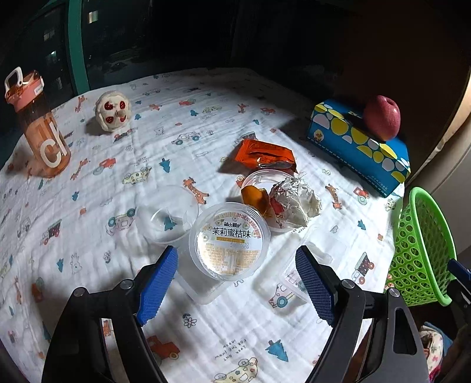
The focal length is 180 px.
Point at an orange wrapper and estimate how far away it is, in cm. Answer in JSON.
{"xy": [255, 154], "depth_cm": 26.0}
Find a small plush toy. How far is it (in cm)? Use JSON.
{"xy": [112, 107], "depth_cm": 25.6}
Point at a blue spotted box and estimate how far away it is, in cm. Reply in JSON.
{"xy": [381, 162], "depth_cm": 24.4}
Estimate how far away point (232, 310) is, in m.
0.161
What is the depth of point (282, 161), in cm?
25.1
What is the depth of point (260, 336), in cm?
14.5
